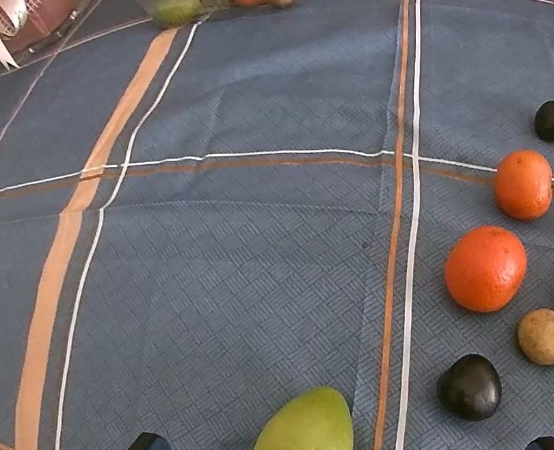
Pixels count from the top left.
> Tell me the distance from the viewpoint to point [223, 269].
About 22.1 centimetres
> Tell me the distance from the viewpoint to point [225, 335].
About 20.2 centimetres
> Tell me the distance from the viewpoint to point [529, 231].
About 18.6 centimetres
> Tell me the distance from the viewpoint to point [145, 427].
About 18.8 centimetres
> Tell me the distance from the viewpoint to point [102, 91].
About 35.4 centimetres
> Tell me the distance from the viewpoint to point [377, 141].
About 23.7 centimetres
